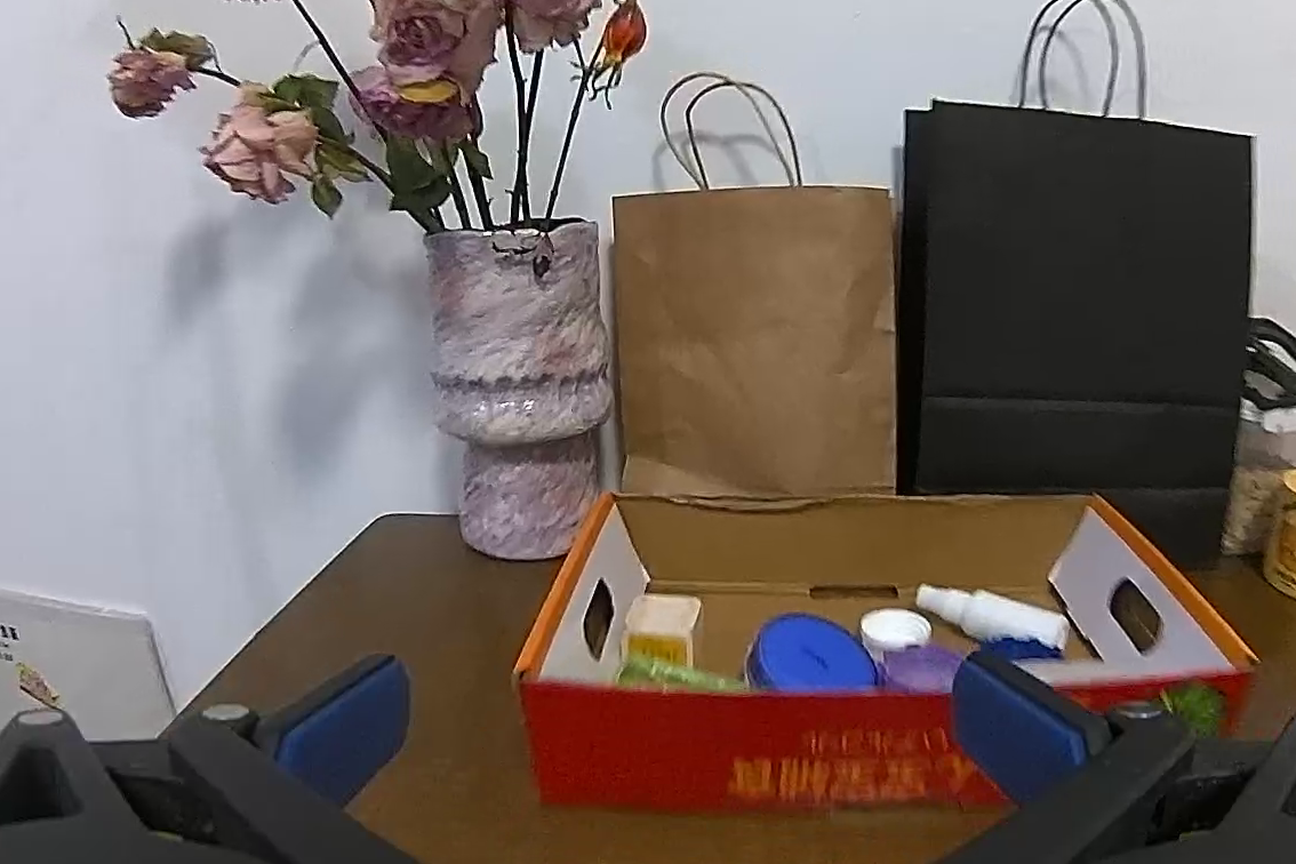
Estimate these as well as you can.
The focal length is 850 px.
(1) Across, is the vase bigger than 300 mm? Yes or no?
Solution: no
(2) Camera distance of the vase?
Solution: 556 mm
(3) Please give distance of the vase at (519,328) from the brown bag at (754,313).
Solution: 167 mm
